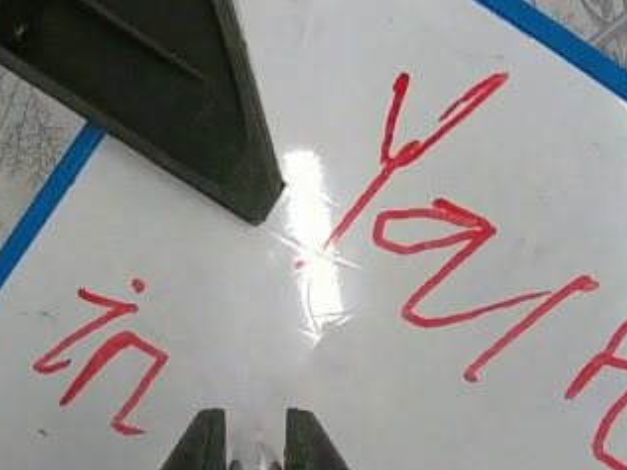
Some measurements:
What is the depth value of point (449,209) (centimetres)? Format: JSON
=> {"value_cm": 19.1}
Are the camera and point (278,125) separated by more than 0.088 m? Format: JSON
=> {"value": true}
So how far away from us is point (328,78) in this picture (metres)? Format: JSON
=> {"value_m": 0.195}
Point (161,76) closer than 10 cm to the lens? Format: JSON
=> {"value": false}
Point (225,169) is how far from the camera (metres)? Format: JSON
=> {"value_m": 0.187}
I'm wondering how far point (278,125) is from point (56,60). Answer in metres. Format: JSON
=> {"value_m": 0.055}
